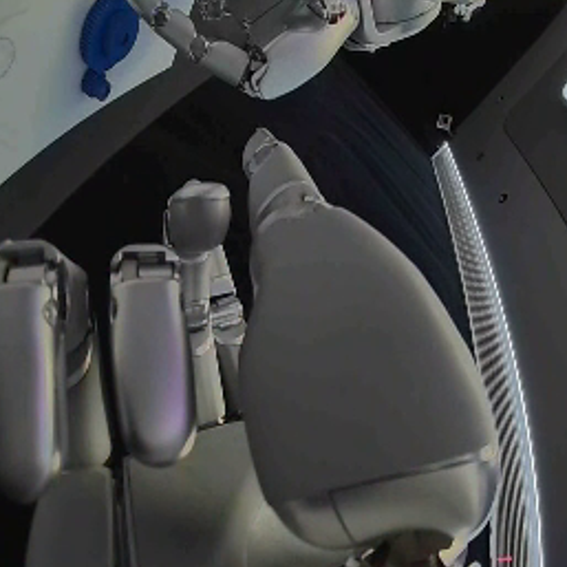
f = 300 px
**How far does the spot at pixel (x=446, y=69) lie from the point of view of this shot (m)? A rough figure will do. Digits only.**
2.41

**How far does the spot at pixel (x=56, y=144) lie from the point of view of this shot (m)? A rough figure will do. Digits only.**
0.22

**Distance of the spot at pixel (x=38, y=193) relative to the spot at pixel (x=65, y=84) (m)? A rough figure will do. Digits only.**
0.11

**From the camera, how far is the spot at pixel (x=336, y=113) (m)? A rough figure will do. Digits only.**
1.73

